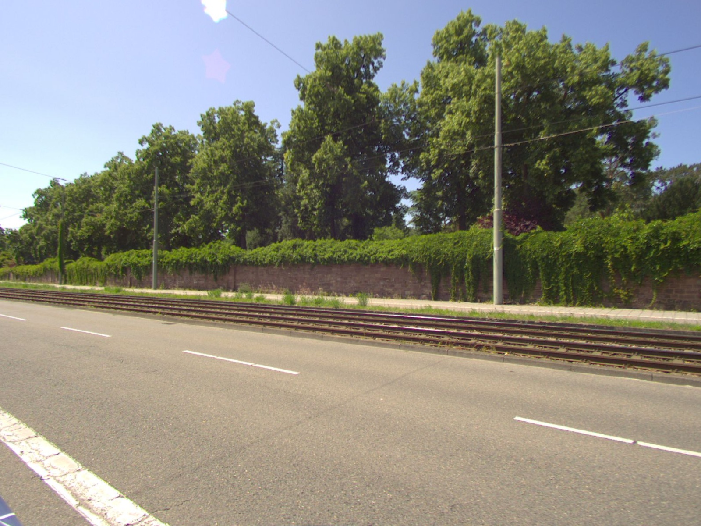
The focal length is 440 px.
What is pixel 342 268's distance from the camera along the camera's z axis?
24811 millimetres

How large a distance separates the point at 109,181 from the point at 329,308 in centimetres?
4006

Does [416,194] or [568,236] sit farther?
[416,194]

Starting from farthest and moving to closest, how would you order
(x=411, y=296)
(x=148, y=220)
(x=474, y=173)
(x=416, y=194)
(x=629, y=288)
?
(x=148, y=220), (x=416, y=194), (x=474, y=173), (x=411, y=296), (x=629, y=288)

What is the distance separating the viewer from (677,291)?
16.4 meters

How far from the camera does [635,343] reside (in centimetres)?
1036

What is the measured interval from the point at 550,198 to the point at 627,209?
98.5 ft

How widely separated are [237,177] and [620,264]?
26113mm

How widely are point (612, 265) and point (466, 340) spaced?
9.57 meters

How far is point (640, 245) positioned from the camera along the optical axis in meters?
16.6

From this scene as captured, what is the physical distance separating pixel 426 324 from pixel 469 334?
2443 mm

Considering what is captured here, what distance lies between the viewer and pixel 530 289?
19.0 metres

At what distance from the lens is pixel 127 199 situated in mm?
40869

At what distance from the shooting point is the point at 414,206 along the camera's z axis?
110 feet

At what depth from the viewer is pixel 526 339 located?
10143 millimetres

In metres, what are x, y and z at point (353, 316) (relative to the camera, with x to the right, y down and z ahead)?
(0.11, 1.96, 16.61)

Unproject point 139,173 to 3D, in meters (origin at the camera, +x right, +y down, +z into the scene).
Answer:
(-20.25, -8.38, 40.45)

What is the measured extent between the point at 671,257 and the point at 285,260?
1875 centimetres

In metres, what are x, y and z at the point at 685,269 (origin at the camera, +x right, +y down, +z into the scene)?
(11.60, 0.23, 16.16)

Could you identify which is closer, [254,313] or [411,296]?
[254,313]

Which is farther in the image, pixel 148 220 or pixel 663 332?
pixel 148 220

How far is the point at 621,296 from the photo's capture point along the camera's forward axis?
56.8 ft

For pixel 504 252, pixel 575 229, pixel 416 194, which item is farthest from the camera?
pixel 416 194
